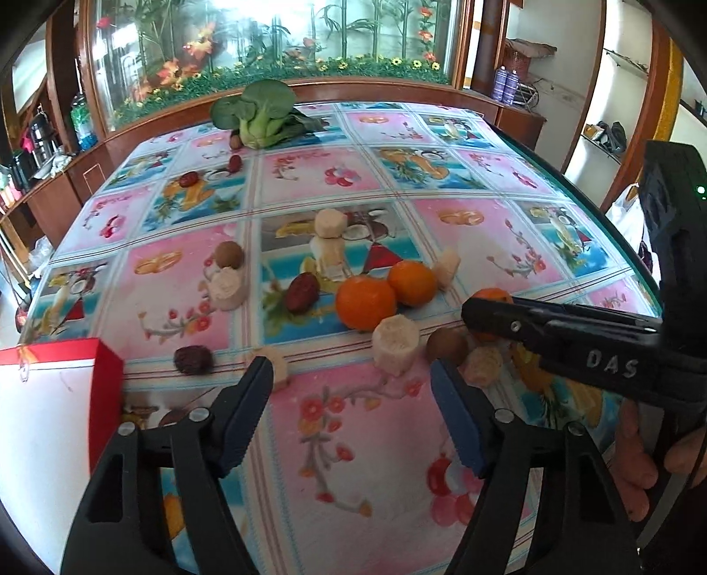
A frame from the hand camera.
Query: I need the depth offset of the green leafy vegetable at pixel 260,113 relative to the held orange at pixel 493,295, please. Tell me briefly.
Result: Around 0.158 metres deeper.
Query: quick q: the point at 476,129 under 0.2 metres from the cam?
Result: no
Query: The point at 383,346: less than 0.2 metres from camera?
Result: yes
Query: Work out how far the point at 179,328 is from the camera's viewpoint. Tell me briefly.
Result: The depth is 0.159 metres.
